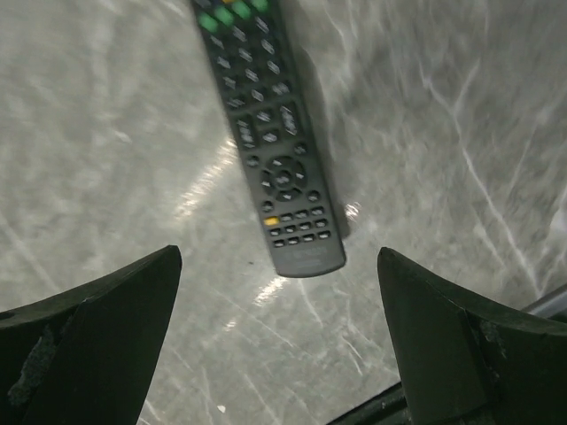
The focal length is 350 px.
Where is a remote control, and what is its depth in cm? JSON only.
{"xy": [243, 31], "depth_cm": 18.3}
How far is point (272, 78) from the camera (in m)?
0.19
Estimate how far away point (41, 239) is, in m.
0.29
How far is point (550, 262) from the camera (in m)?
0.22
